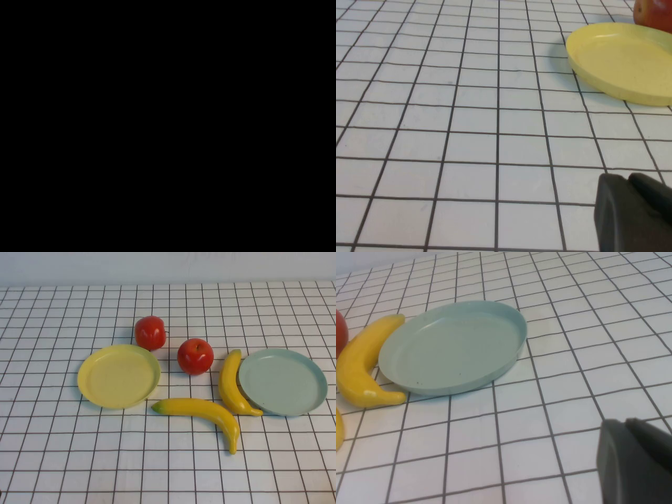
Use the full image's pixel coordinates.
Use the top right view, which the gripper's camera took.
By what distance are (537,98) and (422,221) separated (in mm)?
186

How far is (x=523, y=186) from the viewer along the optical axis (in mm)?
265

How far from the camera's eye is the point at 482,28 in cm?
48.1

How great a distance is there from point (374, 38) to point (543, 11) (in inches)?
10.75

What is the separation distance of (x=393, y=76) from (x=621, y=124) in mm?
262

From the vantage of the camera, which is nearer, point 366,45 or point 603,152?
point 603,152

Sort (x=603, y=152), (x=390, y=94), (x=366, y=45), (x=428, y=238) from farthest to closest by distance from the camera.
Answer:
1. (x=366, y=45)
2. (x=390, y=94)
3. (x=603, y=152)
4. (x=428, y=238)

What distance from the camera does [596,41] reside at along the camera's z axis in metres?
0.454

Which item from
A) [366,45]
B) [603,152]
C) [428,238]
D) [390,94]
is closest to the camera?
[428,238]

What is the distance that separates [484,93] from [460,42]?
0.124m

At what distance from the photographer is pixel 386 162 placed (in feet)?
0.914

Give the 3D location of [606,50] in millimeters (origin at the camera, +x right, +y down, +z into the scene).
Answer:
(142, -108, 436)

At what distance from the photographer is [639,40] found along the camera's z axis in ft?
1.507

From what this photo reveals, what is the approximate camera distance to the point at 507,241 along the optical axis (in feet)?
0.753

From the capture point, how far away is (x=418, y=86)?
0.363 m

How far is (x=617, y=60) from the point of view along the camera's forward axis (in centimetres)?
42.0

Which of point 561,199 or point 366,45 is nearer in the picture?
point 561,199

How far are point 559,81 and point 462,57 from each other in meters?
0.130

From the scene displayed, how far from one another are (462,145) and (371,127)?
92 millimetres

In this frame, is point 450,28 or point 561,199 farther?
point 450,28

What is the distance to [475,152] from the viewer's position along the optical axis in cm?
29.2

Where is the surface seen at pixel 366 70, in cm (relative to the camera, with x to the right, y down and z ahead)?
(-16.3, -7.2, 38.5)

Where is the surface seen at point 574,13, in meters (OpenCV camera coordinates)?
(0.120, -0.195, 0.534)
